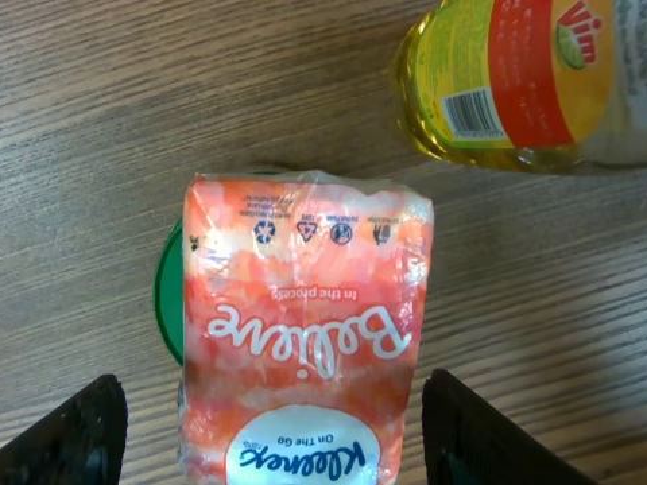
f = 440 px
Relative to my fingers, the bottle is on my right.
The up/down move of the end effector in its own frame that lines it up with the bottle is 6.1 centimeters up.
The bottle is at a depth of 9.8 centimeters.
